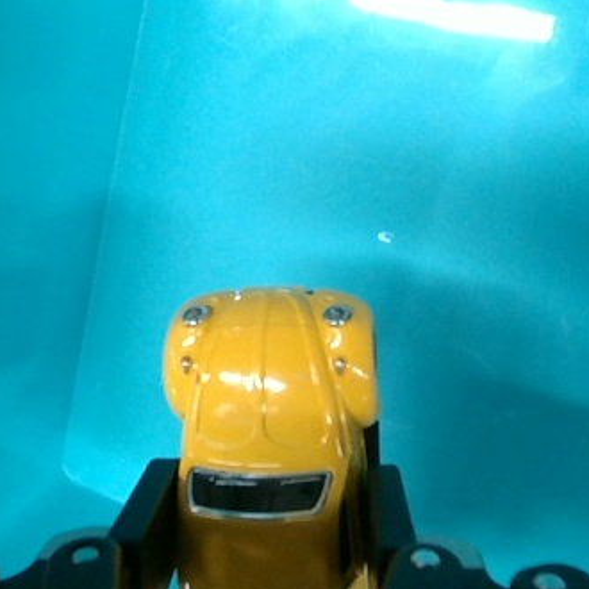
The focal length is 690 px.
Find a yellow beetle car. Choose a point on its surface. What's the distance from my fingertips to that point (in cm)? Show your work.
Where the fingertips would meet: pixel (272, 526), depth ≈ 16.4 cm
Yellow beetle car: pixel (268, 365), depth ≈ 14.4 cm
Ahead = object depth − fingertip depth = 14.4 − 16.4 = -2.0 cm
Right of the fingertips ≈ 0.0 cm
Down from the fingertips ≈ -4.1 cm
Distance = √(ahead² + right² + down²) = √((-2.0)² + 0.0² + (-4.1)²) = 4.6 cm
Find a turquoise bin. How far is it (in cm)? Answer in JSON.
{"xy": [534, 88], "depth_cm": 23.3}
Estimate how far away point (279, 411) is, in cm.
14.1
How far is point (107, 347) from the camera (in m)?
0.299
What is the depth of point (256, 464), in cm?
13.9
